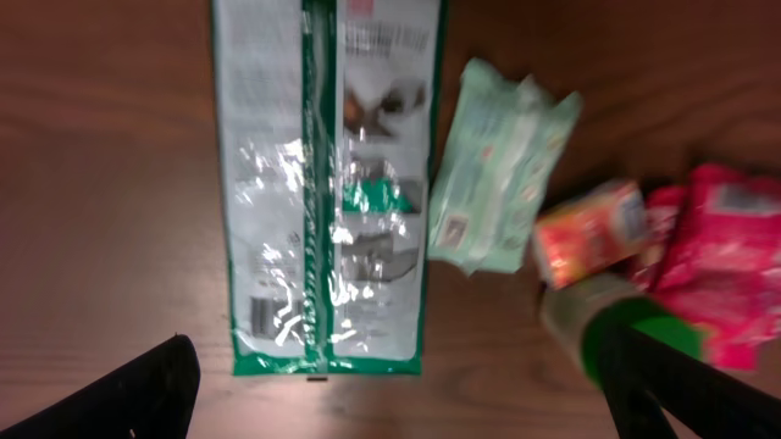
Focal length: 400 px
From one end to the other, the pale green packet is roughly 5.2 inches.
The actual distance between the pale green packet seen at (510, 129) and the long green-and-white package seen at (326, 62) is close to 4.7 inches.
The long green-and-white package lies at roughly 9.0 inches from the camera.
